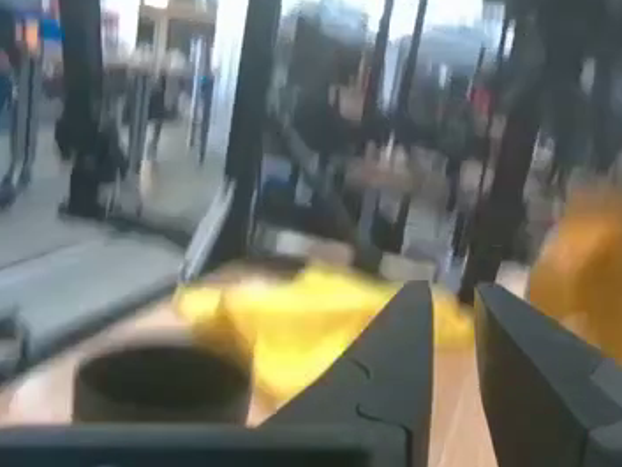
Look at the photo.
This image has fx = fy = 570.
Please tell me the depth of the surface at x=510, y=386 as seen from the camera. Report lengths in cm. Approximately 8 centimetres.
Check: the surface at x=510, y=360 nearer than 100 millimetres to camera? Yes.
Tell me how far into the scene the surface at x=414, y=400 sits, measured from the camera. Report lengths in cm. Approximately 6 centimetres.
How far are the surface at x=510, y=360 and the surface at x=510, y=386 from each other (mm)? Approximately 4 millimetres.
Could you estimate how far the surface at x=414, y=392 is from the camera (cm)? Approximately 7 centimetres.
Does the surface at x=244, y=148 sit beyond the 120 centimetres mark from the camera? No.
